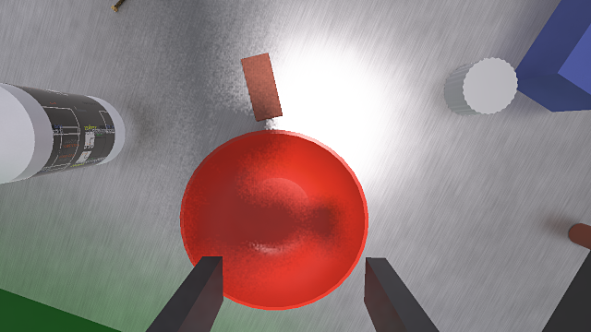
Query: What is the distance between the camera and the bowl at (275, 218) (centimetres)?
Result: 26.5 centimetres
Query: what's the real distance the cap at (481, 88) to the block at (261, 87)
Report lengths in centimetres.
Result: 18.2 centimetres
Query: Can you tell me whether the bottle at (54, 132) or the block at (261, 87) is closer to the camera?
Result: The bottle
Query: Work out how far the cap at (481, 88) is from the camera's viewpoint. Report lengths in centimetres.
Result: 22.6 centimetres
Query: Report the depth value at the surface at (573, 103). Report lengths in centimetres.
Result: 22.8 centimetres
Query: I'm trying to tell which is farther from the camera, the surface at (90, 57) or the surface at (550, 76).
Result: The surface at (90, 57)
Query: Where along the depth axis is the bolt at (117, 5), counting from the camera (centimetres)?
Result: 23.8 centimetres
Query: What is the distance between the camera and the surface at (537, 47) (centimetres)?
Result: 23.9 centimetres
